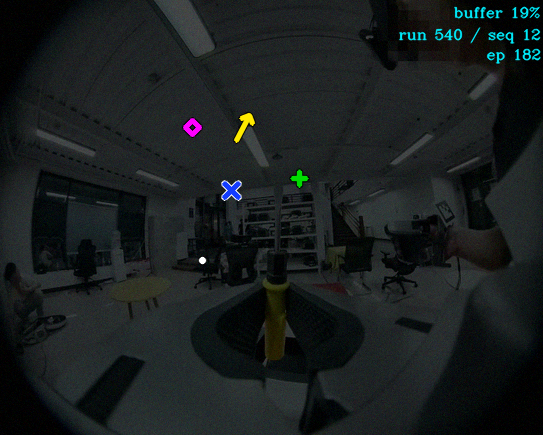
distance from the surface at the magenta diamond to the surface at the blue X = 2.6 meters
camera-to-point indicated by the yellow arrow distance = 1.6 meters
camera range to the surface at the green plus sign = 3.9 meters
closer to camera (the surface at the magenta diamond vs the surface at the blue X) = The surface at the magenta diamond
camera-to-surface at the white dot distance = 2.4 meters
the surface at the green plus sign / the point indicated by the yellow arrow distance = 2.6 meters
